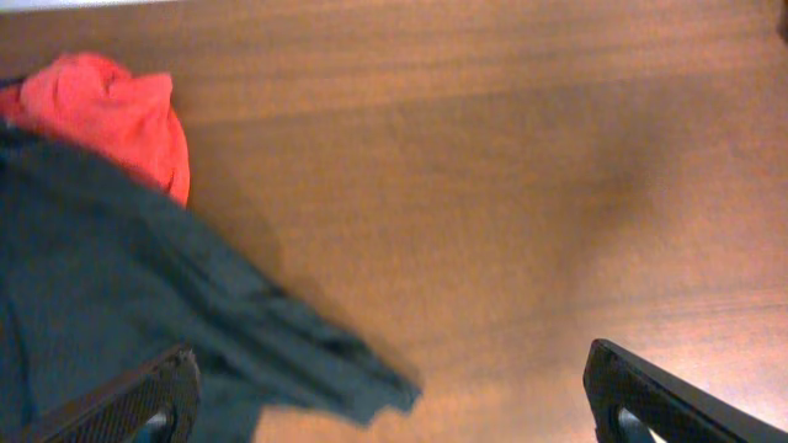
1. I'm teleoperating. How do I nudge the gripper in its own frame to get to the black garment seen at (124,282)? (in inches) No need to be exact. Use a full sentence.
Go 9 inches to the left, 4 inches down and 8 inches forward.
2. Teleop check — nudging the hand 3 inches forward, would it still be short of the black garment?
yes
